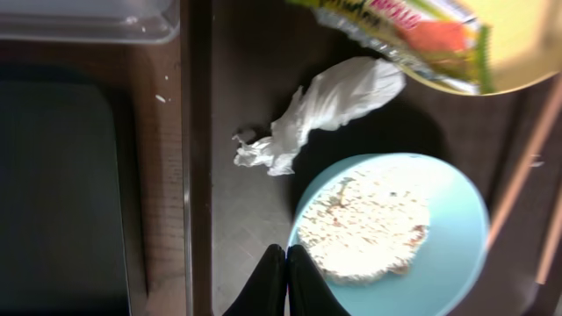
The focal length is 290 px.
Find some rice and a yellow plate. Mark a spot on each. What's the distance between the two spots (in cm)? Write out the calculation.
Rice: at (363, 226), depth: about 19.4 cm
Yellow plate: at (523, 21), depth: about 18.1 cm
Difference across the image: about 16.7 cm
Depth difference = 19.4 - 18.1 = 1.3 cm
Straight-line distance = sqrt(difference across the image^2 + depth difference^2) = sqrt(16.7^2 + 1.3^2) = 16.8 cm
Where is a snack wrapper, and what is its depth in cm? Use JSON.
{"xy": [428, 33], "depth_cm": 16.2}
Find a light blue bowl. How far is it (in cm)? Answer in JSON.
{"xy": [422, 293], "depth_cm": 18.6}
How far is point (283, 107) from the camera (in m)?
0.18
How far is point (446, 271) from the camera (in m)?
0.18
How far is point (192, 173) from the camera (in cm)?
18.2
